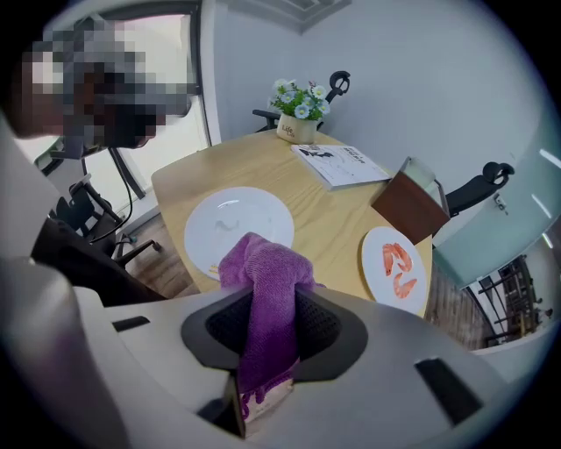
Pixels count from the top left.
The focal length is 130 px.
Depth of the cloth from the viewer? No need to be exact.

approximately 9 cm

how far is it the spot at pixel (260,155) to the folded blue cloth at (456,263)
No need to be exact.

not in frame

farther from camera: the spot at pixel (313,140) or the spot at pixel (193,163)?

the spot at pixel (313,140)

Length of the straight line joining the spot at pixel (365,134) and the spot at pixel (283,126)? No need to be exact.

approximately 124 cm

